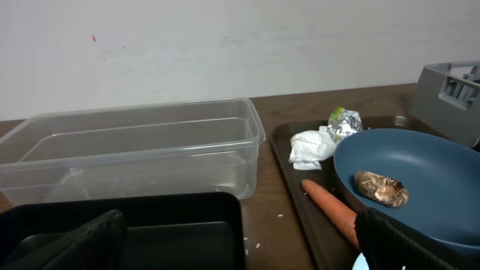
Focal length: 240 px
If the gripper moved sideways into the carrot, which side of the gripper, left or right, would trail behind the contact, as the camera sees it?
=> left
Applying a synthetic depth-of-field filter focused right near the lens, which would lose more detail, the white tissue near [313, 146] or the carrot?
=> the white tissue
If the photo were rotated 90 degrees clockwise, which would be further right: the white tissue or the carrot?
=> the white tissue
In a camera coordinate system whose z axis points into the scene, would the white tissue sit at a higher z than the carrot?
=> yes
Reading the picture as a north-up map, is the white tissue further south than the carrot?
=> no
